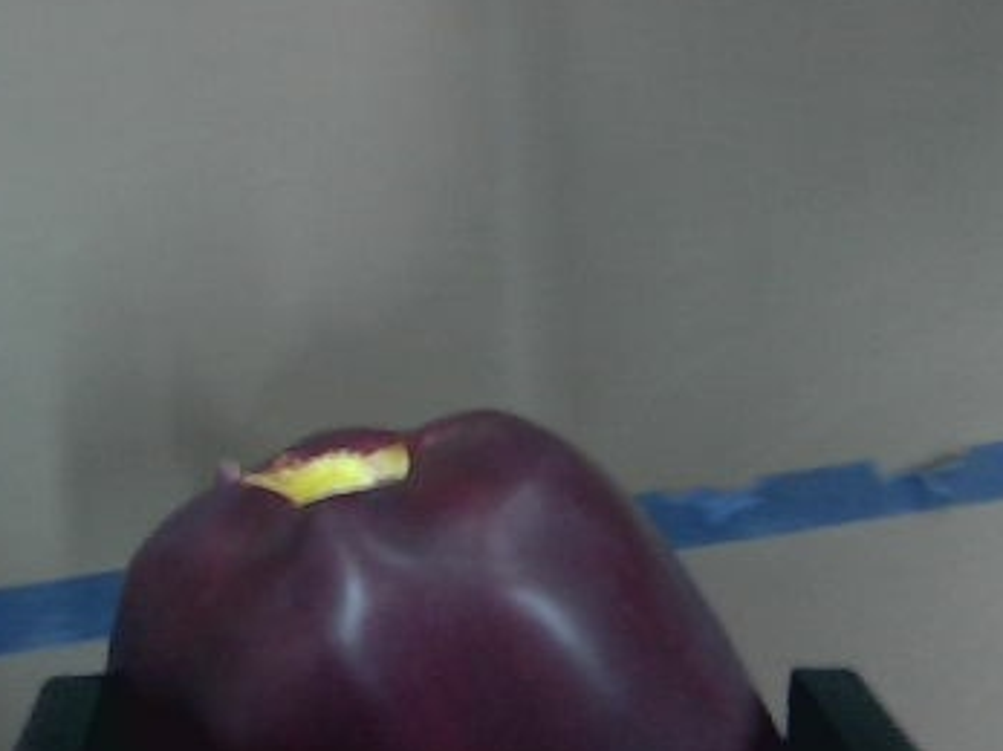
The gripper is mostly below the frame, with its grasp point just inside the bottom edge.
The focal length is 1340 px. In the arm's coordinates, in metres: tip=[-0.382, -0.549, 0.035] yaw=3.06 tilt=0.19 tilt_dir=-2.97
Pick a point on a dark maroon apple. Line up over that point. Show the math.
Dark maroon apple: pixel (432, 691)
Where the gripper would land: (443, 721)
Error right in the picture ~ -0.008 m
Error up in the picture ~ 0.014 m
Picture right, in the arm's axes = (cos(yaw), sin(yaw)) = (cos(3.06), sin(3.06)) = (-0.997, 0.082)
Picture up, in the arm's axes = (-sin(yaw), cos(yaw)) = (-0.082, -0.997)
Move = error right * picture right + error up * picture up = -0.008 * (-0.997, 0.082) + 0.014 * (-0.082, -0.997) = (0.007, -0.015) m
New position = tip + move = (-0.382, -0.549) + (0.007, -0.015) = (-0.375, -0.564) m
Distance to move = sqrt(0.007**2 + (-0.015)**2) = 0.017 m
Already lined up (within 0.02 m)? 0.017 < 0.02, so yes
